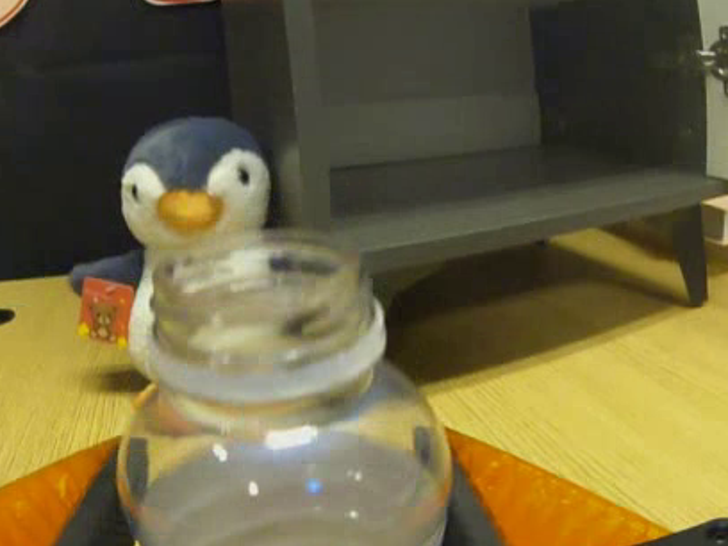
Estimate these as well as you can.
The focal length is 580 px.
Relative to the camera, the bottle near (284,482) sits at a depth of 9.8 centimeters.
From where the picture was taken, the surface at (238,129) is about 34.7 centimeters away.
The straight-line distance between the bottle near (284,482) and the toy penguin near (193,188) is 25.7 centimeters.
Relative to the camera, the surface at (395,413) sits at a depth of 11.3 centimeters.
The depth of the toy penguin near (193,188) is 31.9 centimeters.
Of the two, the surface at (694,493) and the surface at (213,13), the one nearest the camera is the surface at (694,493).
